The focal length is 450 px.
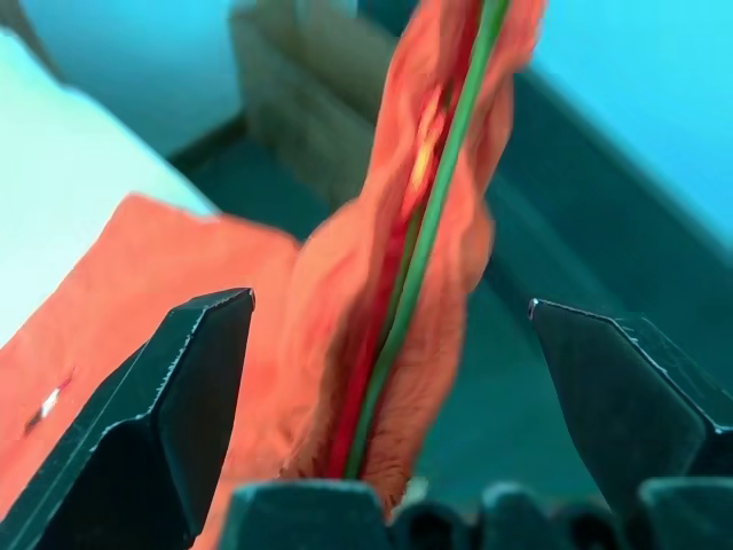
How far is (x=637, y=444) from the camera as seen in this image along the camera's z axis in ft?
0.232

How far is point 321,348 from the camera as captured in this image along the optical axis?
10.5 centimetres

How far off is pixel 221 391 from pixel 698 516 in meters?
0.071

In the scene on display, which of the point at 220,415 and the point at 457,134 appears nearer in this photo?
the point at 220,415

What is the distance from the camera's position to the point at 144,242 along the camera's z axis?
1.109 ft

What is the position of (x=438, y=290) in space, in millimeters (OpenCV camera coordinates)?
(18, 4, 107)

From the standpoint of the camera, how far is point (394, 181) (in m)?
0.112

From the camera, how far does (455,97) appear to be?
117 mm

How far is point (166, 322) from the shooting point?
78 mm

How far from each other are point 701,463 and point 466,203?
0.225 feet

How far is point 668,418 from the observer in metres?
0.065

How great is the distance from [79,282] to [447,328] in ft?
1.018

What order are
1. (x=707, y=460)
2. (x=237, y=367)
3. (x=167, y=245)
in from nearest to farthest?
1. (x=707, y=460)
2. (x=237, y=367)
3. (x=167, y=245)

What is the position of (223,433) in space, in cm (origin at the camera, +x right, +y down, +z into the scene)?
(-2.5, 2.9, 8.2)

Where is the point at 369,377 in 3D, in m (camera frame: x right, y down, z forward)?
(0.002, 0.024, 0.104)

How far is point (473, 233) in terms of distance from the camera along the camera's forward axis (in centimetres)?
11.0

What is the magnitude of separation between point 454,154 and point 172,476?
9.0cm

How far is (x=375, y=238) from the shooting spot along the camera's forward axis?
0.107 metres

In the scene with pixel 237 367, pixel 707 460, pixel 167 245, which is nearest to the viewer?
pixel 707 460

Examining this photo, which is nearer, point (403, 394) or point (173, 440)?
point (173, 440)

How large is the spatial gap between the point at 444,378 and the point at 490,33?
8.8cm

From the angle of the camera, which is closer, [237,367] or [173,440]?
[173,440]
